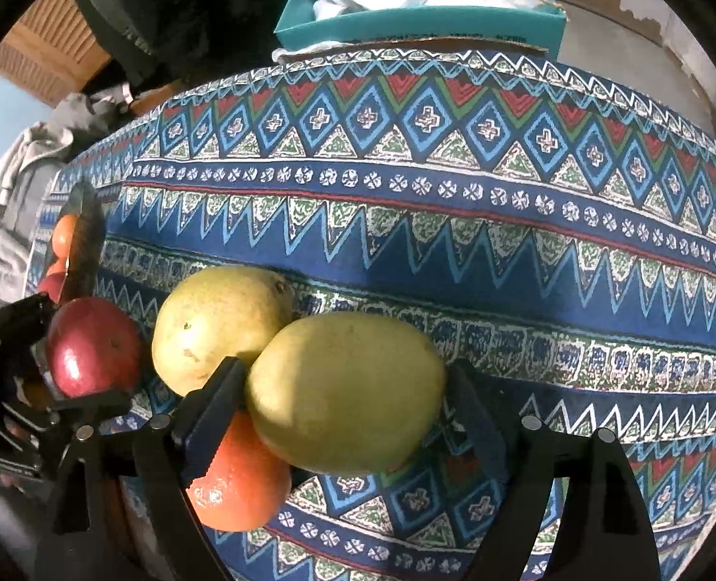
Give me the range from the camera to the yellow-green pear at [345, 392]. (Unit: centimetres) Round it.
9 cm
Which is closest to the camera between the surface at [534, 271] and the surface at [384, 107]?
the surface at [534, 271]
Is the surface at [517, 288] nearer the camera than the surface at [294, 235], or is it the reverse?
the surface at [517, 288]
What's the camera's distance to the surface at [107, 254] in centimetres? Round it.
19 cm
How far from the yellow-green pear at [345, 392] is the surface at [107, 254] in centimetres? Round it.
25 cm
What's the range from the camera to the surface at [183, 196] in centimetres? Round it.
19 cm
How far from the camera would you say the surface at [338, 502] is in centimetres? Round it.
13 cm
